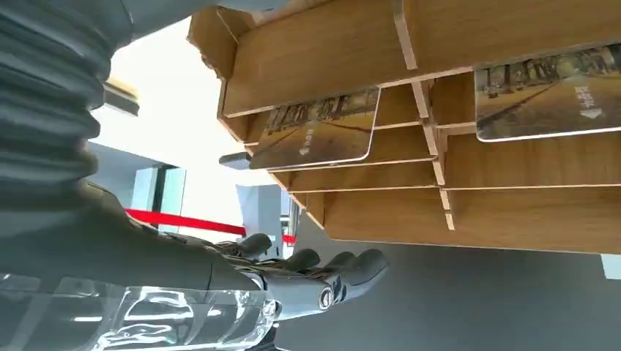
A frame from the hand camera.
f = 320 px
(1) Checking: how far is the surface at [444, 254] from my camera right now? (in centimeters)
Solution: 26.2 cm
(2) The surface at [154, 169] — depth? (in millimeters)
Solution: 3670 mm
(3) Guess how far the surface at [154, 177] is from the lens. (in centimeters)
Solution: 365.8 cm
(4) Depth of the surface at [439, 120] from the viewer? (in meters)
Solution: 0.129 m
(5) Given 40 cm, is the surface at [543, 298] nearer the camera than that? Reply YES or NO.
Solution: YES
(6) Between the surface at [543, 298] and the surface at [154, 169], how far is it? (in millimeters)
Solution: 3980 mm
